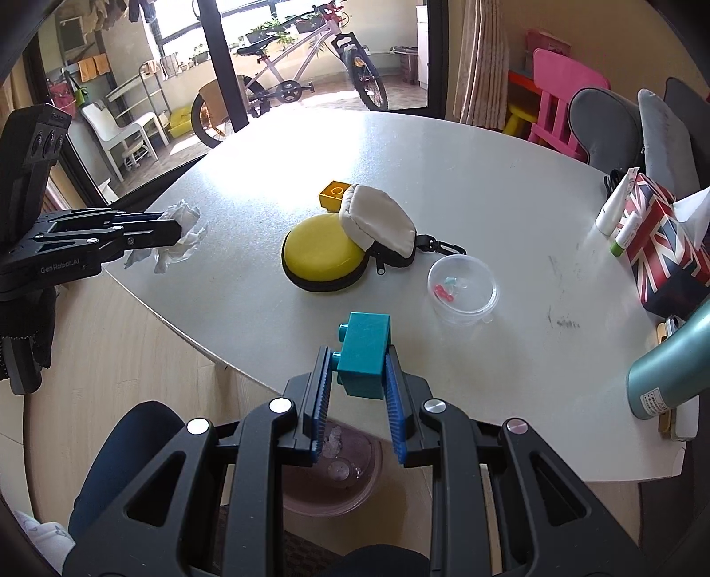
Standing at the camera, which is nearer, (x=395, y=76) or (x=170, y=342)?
(x=170, y=342)

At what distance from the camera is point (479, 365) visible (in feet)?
0.623

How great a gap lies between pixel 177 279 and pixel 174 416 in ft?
0.652

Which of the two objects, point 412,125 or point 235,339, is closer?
point 235,339

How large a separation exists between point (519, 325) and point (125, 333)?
1201mm

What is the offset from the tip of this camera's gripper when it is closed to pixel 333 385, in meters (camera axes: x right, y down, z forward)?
(-0.017, 0.037, 0.065)

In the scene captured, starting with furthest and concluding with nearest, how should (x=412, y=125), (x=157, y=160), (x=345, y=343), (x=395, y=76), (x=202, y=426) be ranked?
1. (x=395, y=76)
2. (x=157, y=160)
3. (x=412, y=125)
4. (x=345, y=343)
5. (x=202, y=426)

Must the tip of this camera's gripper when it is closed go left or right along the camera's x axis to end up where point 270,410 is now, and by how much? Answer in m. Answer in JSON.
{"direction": "left", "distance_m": 0.028}

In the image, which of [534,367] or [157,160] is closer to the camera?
[534,367]

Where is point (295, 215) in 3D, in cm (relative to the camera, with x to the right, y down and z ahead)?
(-7.0, -8.5, 31.1)

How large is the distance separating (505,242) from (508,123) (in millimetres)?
1301

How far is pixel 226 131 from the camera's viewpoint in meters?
1.332

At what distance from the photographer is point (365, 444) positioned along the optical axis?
53.4 centimetres

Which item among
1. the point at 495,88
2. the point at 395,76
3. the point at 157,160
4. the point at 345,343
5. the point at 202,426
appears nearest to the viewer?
the point at 202,426

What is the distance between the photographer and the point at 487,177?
328 mm

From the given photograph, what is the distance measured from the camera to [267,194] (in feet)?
1.133

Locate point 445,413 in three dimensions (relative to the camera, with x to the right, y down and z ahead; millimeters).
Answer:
(28, 39, 75)

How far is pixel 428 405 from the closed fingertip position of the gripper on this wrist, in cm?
5.5

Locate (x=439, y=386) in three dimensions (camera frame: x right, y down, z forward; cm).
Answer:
(6.2, 7.3, 18.5)

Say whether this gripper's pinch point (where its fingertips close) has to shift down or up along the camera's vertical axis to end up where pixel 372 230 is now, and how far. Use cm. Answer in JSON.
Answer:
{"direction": "up", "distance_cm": 8.2}

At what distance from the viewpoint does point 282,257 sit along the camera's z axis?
0.233m

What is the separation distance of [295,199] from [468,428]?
0.322m

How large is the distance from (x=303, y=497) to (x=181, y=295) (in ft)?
1.312

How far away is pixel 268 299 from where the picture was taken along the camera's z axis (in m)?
0.245

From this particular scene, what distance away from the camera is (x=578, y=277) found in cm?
22.2

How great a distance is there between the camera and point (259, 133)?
499mm

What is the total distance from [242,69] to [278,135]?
4.150 ft
